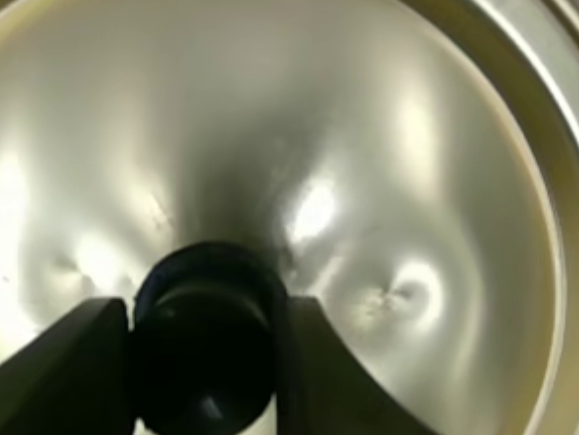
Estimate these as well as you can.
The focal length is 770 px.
The surface at <105, 6> sits 15.8 centimetres from the camera.
The distance between the lens and the surface at <196, 26> is 15.9 centimetres.
From where the picture was taken, the surface at <214, 8> is about 15.9 centimetres away.
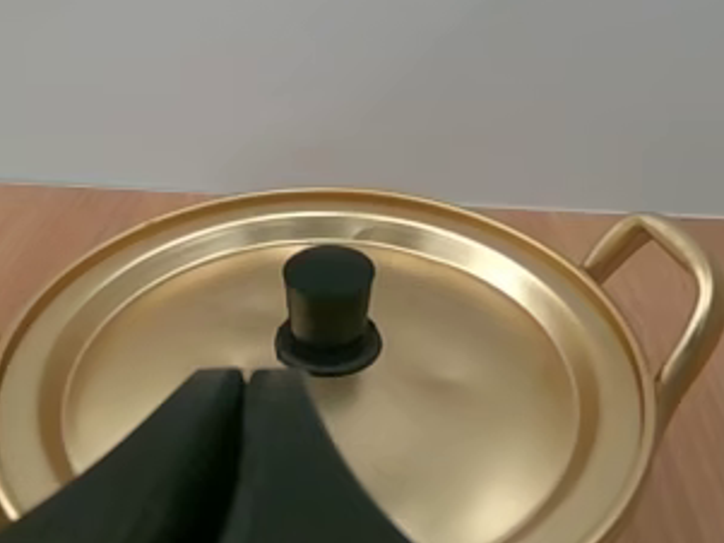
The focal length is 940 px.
The surface at <419, 73> sits 40.5 centimetres from the camera.
The distance between the lens and the surface at <297, 106> is 41.9 centimetres.
From where the picture was taken, the surface at <13, 176> is about 45.2 centimetres away.
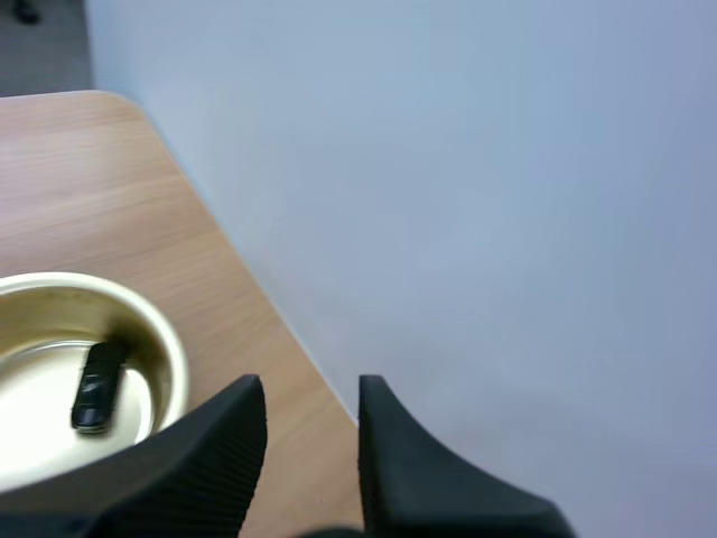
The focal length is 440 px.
The surface at <329, 516> sits 34.5 centimetres from the camera.
The distance between the lens and the surface at <454, 436> is 29.3 centimetres.
From where the picture was taken, the surface at <379, 407> is about 9.3 centimetres away.
